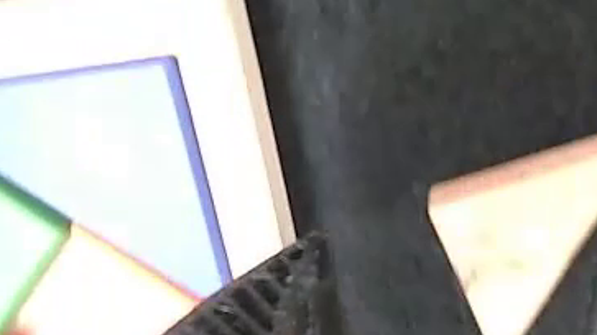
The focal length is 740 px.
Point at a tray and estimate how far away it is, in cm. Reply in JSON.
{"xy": [247, 56], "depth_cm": 11.3}
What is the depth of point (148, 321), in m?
0.134
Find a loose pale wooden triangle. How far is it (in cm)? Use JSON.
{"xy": [532, 225], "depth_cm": 12.2}
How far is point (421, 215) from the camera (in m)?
0.129
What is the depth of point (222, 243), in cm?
12.6
